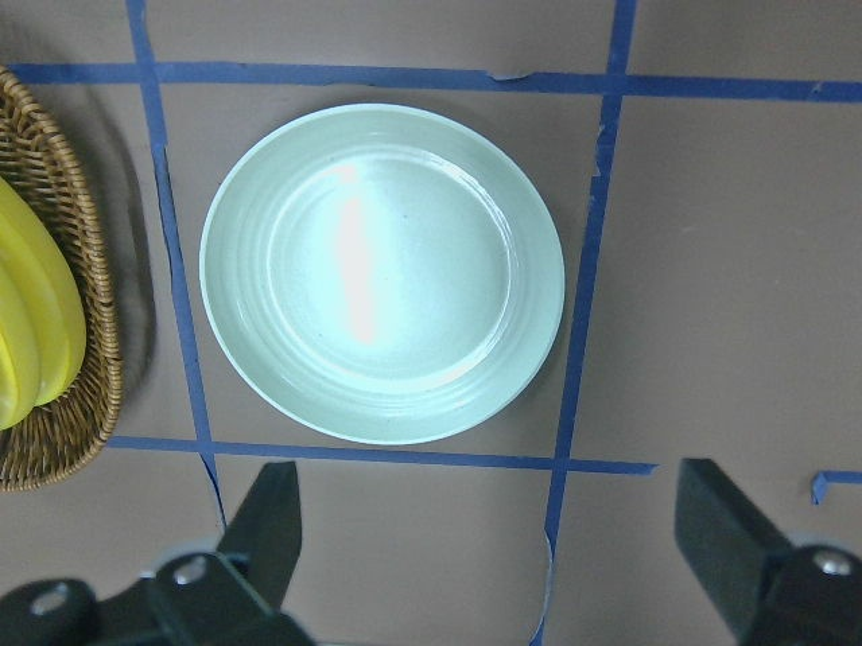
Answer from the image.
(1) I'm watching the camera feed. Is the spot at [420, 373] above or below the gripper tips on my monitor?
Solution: The spot at [420, 373] appears above the gripper tips in the picture.
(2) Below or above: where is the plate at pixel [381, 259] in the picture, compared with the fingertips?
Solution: The plate at pixel [381, 259] appears above the fingertips in the picture.
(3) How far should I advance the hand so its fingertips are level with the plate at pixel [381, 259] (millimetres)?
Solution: About 204 mm.
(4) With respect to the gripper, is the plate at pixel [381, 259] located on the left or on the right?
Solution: Hmm, left.
